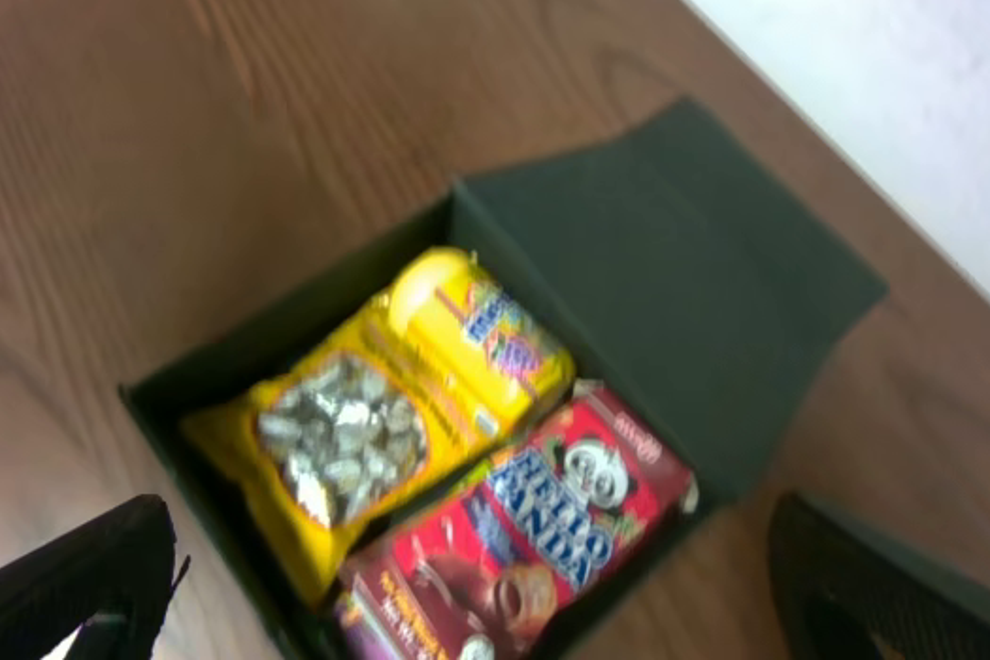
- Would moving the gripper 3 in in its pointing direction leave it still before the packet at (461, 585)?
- yes
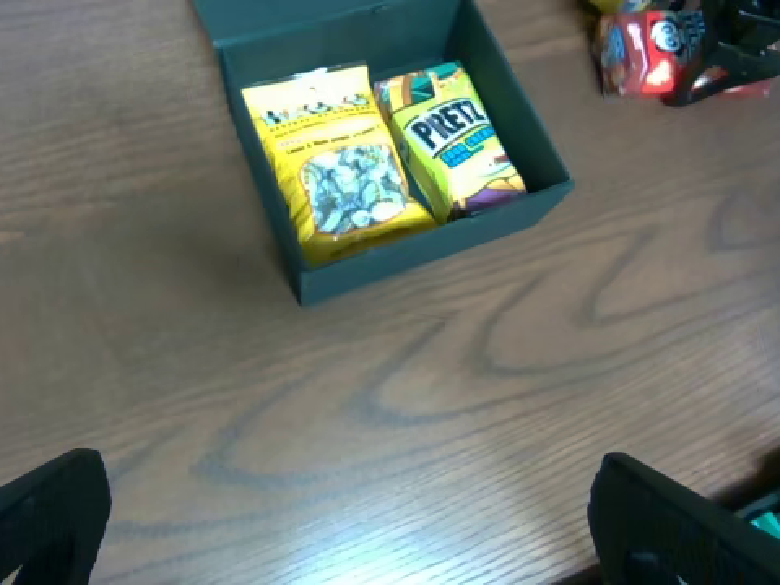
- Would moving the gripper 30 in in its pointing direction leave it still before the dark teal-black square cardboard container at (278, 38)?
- no
